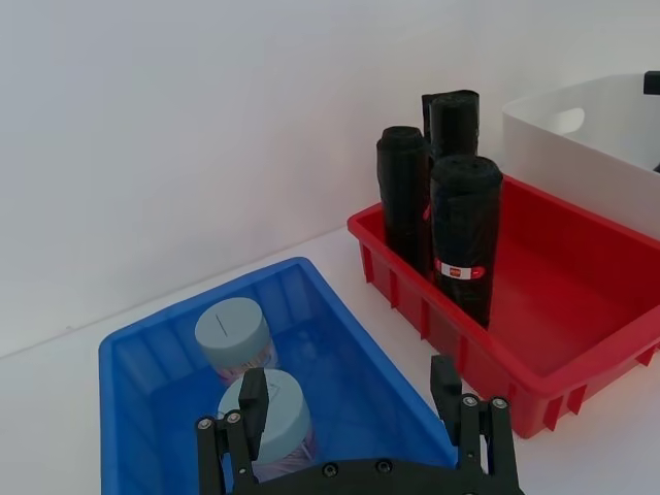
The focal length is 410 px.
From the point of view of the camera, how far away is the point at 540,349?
1.067 ft

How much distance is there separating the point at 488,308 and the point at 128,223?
0.340 meters

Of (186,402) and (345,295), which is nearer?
(186,402)

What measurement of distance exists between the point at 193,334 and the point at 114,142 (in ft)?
0.610

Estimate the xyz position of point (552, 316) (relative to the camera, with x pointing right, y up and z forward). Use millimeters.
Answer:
(191, -65, 350)

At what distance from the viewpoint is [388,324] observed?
376 mm

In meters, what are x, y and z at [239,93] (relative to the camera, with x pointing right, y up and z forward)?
(-0.088, 0.142, 0.389)

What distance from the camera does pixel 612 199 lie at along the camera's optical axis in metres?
0.353

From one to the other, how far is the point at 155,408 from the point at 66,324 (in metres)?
0.169

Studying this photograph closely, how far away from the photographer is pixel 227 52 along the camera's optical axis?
368 millimetres

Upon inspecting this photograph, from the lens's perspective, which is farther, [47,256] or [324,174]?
[324,174]

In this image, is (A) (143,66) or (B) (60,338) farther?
(B) (60,338)

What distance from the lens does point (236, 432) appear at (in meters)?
0.147

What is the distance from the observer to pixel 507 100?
539 millimetres

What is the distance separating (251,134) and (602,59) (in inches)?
20.57

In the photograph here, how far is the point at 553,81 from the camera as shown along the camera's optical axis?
558mm

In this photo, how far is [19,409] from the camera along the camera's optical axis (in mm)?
353

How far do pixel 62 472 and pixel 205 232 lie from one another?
0.239 meters

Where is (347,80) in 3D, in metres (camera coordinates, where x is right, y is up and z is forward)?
(0.016, 0.170, 0.430)

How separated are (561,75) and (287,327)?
1.666 feet

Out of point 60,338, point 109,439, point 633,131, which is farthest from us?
point 633,131

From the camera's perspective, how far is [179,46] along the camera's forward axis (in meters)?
0.349

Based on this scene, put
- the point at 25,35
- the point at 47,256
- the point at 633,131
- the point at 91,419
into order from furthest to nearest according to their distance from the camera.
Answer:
the point at 633,131
the point at 47,256
the point at 91,419
the point at 25,35
